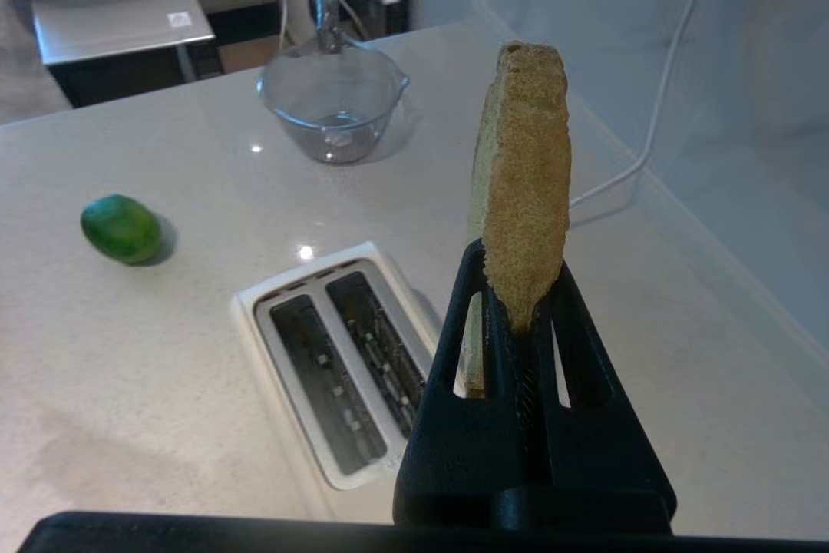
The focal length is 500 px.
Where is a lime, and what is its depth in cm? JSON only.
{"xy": [120, 227], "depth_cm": 49.0}
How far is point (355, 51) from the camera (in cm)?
64.5
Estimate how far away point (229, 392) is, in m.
0.473
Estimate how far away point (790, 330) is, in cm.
53.6
